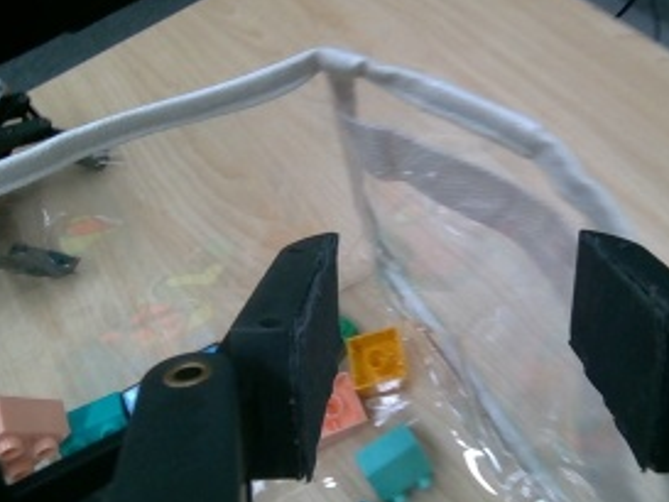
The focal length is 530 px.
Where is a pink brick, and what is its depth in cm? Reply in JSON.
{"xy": [11, 427], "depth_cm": 22.6}
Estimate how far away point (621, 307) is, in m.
0.084
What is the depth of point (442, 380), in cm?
32.4
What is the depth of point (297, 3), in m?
0.516
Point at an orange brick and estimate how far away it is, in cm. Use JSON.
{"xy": [378, 358], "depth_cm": 31.7}
